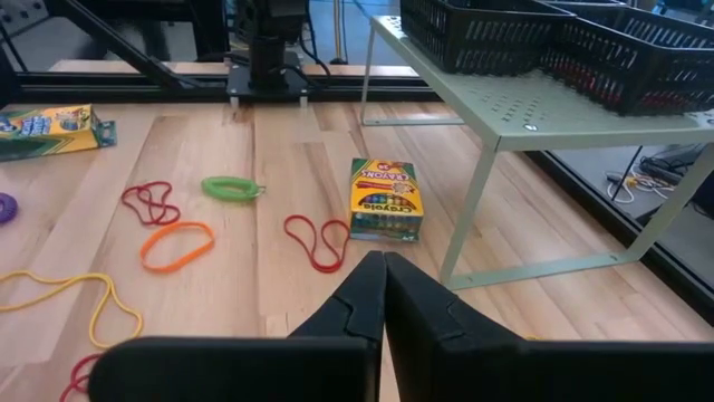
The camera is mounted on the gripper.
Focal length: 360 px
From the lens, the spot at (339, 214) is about 0.389 m away.
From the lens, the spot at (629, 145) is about 0.262 m away.
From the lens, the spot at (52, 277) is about 0.293 m away.
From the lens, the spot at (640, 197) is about 2.021 m away.
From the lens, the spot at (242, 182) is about 0.405 m away.
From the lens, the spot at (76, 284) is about 0.290 m away.
